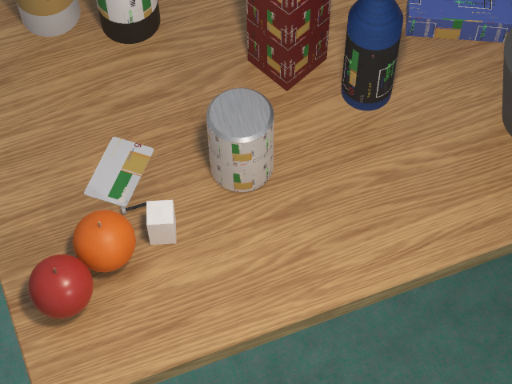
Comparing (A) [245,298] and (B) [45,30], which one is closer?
(A) [245,298]

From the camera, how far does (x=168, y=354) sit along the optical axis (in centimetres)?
115.4

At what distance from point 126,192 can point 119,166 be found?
0.124 ft

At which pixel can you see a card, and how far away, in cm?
[118, 171], 127.3 cm

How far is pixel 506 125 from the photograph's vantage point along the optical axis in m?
1.291

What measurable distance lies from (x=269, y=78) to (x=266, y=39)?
0.070 meters

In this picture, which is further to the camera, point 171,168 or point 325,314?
point 171,168

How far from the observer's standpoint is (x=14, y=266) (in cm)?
121.1

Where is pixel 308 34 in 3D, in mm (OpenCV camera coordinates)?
(62, -185, 1275)

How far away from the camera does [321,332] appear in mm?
2043

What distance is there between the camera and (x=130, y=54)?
1364 millimetres

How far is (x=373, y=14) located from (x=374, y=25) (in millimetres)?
13

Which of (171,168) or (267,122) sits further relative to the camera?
(171,168)

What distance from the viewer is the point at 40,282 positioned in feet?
3.718

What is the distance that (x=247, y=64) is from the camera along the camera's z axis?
1.355 m

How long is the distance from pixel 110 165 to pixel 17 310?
207 mm

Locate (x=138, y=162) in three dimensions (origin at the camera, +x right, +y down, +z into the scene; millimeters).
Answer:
(-138, -34, 1279)

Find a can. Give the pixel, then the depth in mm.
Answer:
(241,139), 1165 mm

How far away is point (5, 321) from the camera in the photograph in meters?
2.061
